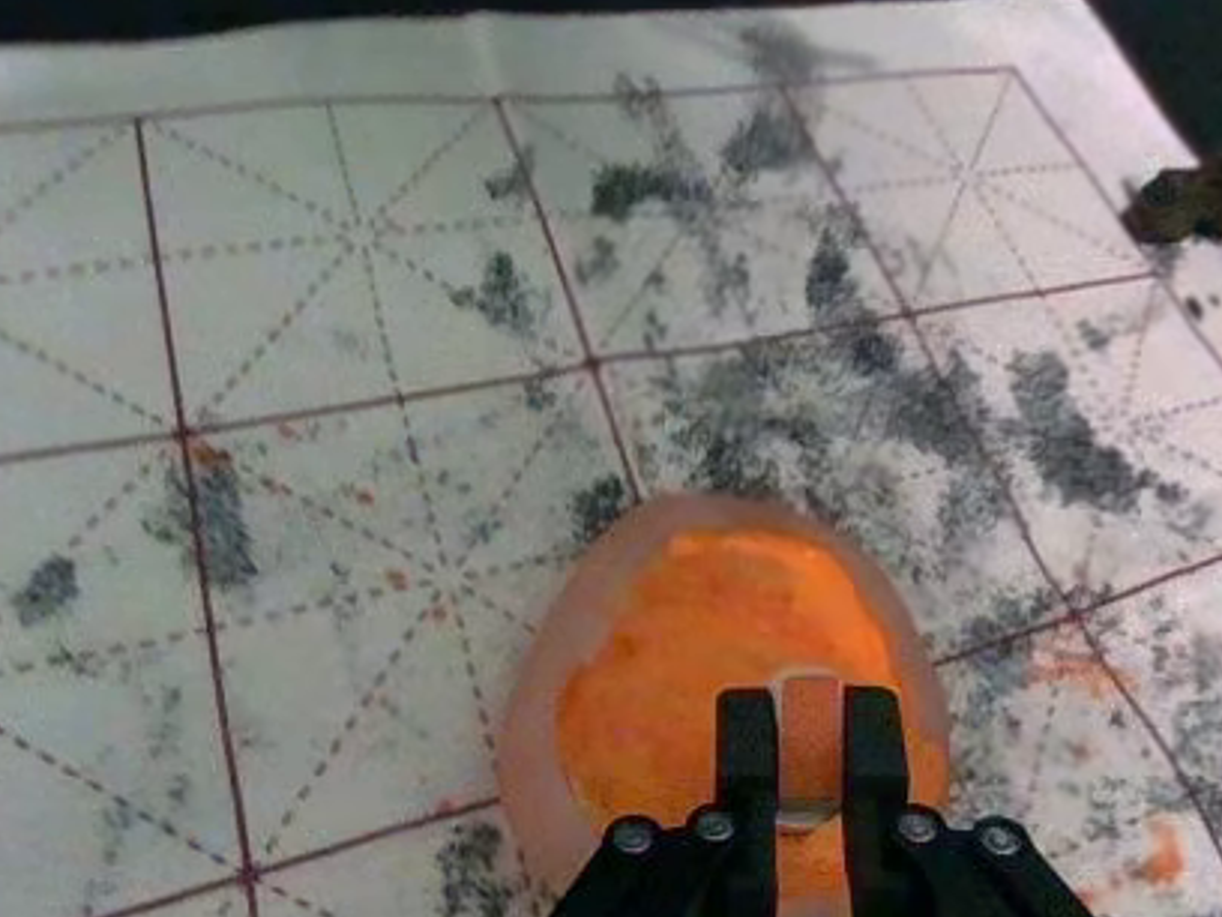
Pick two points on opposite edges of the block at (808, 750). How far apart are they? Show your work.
True span ≈ 1.9 cm
Edge pixels: (808, 675), (808, 828)
Span in the image = 828 − 675 = 153 px
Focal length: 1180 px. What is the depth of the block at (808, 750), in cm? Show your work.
Distance from the camera = focal length × true span ÷ span in the image = 1180 × 1.9 ÷ 153 = 14.7 cm
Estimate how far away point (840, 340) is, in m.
0.338
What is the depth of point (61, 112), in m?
0.314
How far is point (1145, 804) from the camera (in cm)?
27.0
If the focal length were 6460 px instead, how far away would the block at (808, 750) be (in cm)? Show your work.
Distance from the camera = focal length × true span ÷ span in the image = 6460 × 1.9 ÷ 153 = 80.2 cm
